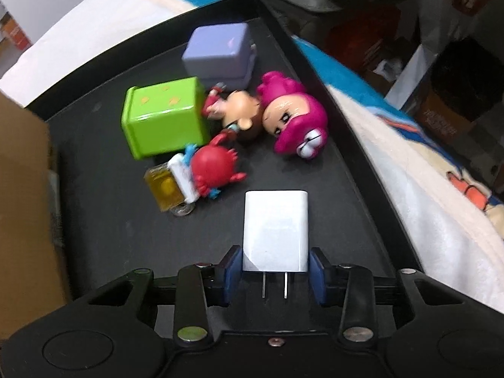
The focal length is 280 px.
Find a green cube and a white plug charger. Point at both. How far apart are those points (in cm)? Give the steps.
Green cube: at (164, 121), depth ≈ 15.3 cm
White plug charger: at (276, 230), depth ≈ 13.5 cm
Difference across the image ≈ 8.8 cm
Depth difference = 15.3 - 13.5 = 1.8 cm
Distance = √(difference across the image² + depth difference²) = √(8.8² + 1.8²) = 9.0 cm
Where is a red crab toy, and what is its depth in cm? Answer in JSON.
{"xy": [213, 166], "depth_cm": 15.7}
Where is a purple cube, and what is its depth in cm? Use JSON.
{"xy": [217, 49], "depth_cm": 17.0}
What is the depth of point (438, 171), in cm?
16.4
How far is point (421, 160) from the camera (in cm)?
16.5
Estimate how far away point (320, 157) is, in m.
0.179
